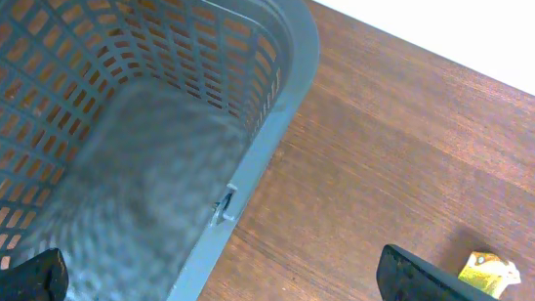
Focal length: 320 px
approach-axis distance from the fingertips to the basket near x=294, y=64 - 13.5 cm.
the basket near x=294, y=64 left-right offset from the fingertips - Right 4.5 cm.
